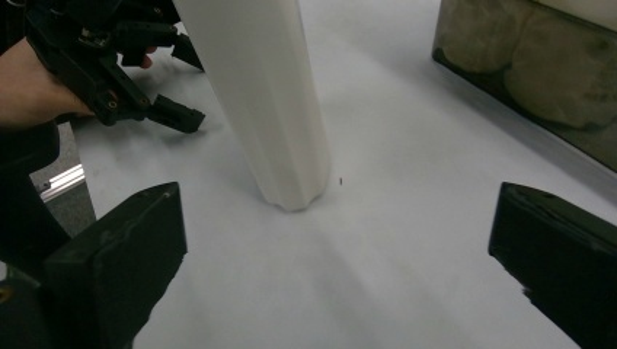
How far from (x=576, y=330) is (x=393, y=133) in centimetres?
19.0

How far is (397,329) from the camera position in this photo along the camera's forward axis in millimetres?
168

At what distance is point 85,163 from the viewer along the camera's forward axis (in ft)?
0.917

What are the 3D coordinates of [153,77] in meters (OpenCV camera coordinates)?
(-0.164, -0.104, 0.336)

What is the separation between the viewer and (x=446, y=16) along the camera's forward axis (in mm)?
245

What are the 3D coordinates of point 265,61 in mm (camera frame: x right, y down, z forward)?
(-18, -50, 139)

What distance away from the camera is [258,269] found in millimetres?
198

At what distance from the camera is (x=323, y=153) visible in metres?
0.203

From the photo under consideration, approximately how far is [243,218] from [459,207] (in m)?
0.143

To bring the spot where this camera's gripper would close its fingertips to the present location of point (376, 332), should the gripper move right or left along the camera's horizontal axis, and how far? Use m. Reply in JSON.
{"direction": "right", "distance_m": 0.028}

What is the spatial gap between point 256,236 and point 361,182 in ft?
0.267

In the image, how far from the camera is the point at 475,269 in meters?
0.179

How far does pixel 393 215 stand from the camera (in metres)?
0.205

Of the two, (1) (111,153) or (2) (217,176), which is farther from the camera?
(1) (111,153)

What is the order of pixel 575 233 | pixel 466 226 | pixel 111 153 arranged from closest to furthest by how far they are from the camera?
pixel 575 233, pixel 466 226, pixel 111 153

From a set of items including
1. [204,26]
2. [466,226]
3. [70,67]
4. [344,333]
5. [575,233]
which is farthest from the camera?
[70,67]

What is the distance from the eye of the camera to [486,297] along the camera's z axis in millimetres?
170

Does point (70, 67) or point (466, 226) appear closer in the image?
point (466, 226)

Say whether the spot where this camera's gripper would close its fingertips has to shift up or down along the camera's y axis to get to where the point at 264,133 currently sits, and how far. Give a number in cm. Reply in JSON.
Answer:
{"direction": "up", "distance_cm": 3.0}

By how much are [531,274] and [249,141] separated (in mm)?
136

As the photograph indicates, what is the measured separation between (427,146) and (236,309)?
0.171 meters

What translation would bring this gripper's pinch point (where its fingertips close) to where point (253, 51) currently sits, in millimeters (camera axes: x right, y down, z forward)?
(-32, -61, 21)

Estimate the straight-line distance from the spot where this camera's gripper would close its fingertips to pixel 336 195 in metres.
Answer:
0.108

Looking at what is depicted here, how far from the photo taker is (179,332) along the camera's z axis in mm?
184

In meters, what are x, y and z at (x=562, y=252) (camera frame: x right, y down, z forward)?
(0.054, 0.016, 0.067)

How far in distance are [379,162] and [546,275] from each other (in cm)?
16.3

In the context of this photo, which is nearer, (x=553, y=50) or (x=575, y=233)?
(x=575, y=233)
